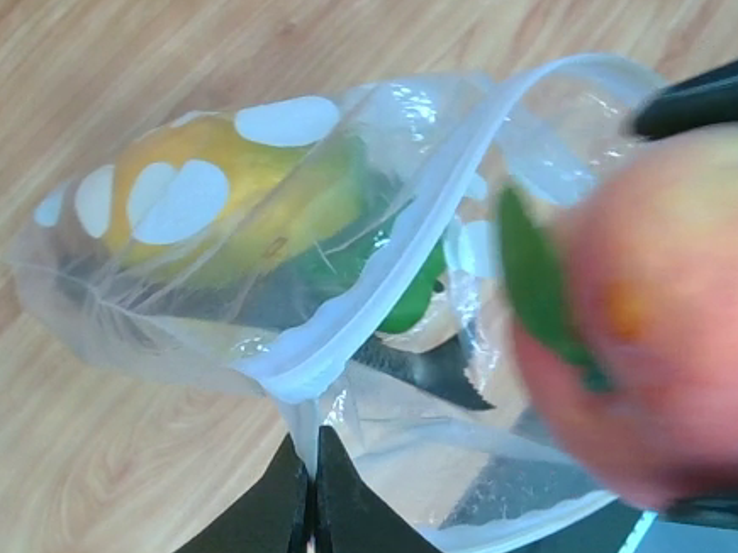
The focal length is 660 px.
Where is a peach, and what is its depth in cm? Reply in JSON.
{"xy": [706, 255], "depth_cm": 9.9}
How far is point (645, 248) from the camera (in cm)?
10.3
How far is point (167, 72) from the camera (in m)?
0.324
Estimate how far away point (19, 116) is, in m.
0.301
